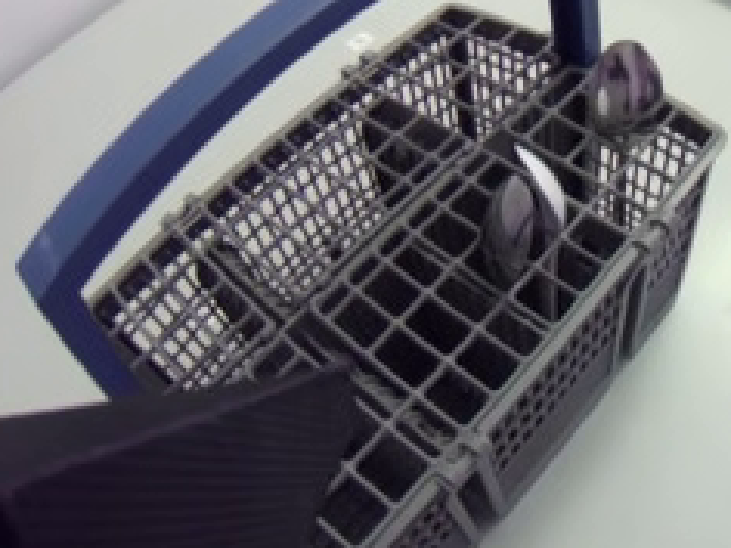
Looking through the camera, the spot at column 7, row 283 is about 18 inches away.
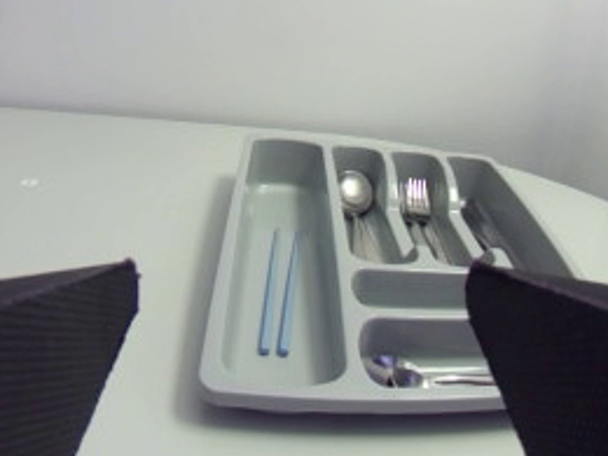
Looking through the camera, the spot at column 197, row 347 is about 14 inches away.
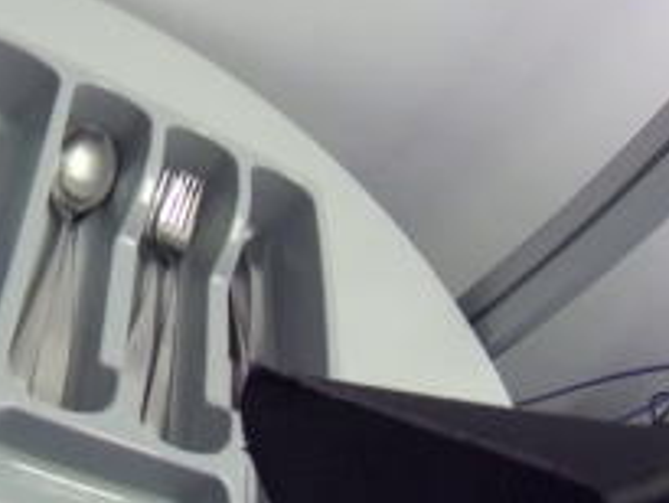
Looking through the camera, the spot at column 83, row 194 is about 17 inches away.
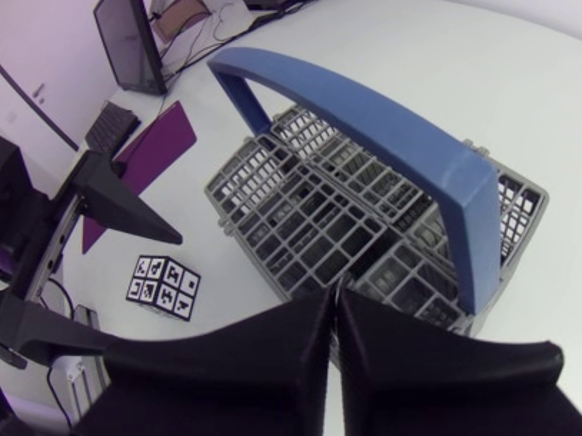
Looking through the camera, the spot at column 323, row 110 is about 4 inches away.
